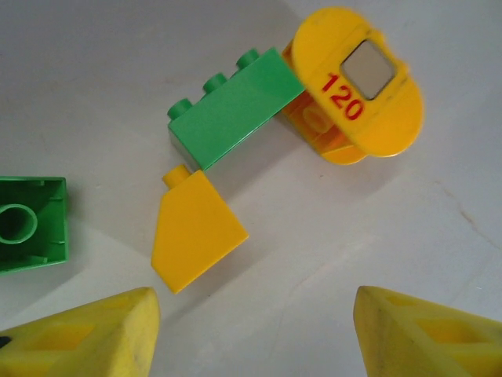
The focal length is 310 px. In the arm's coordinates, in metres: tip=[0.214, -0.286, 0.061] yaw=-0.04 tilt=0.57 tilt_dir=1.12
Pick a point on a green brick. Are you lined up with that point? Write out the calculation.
Green brick: pixel (236, 106)
Going straight down, the gripper lands at: (231, 273)
Gap right in the picture ~ -0.005 m
Gap up in the picture ~ 0.063 m
Picture right, in the arm's axes = (cos(yaw), sin(yaw)) = (cos(-0.04), sin(-0.04)) = (0.999, -0.040)
Picture up, in the arm's axes = (-sin(yaw), cos(yaw)) = (0.040, 0.999)
Move = gap right * picture right + gap up * picture up = -0.005 * (0.999, -0.040) + 0.063 * (0.040, 0.999) = (-0.002, 0.063) m
New position = tip + move = (0.214, -0.286) + (-0.002, 0.063) = (0.212, -0.223) m
Length of the move = sqrt((-0.002)**2 + 0.063**2) = 0.063 m
Lined up (within 0.02 m)? 0.063 >= 0.02, so no
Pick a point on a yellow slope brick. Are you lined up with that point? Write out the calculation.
Yellow slope brick: pixel (197, 228)
Going straight down, the gripper lands at: (231, 273)
Gap right in the picture ~ -0.017 m
Gap up in the picture ~ 0.022 m
Picture right, in the arm's axes = (cos(yaw), sin(yaw)) = (cos(-0.04), sin(-0.04)) = (0.999, -0.040)
Picture up, in the arm's axes = (-sin(yaw), cos(yaw)) = (0.040, 0.999)
Move = gap right * picture right + gap up * picture up = -0.017 * (0.999, -0.040) + 0.022 * (0.040, 0.999) = (-0.016, 0.023) m
New position = tip + move = (0.214, -0.286) + (-0.016, 0.023) = (0.198, -0.263) m
Length of the move = sqrt((-0.016)**2 + 0.023**2) = 0.028 m
Lined up (within 0.02 m)? 0.028 >= 0.02, so no
